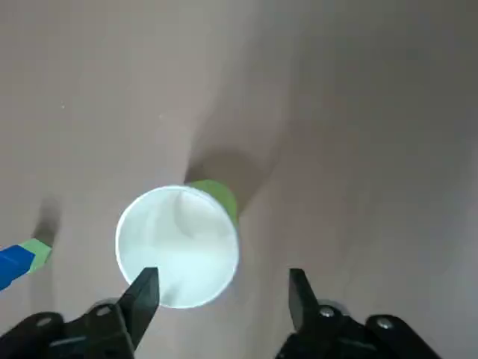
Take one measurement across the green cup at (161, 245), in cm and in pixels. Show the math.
Actual span ≈ 7.0 cm
Edges: (115, 248), (238, 242)
Span in the image = √((238 − 115)² + (248 − 242)²) = 123 px
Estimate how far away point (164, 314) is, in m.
0.276
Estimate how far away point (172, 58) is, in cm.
23.8
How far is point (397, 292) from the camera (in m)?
0.250
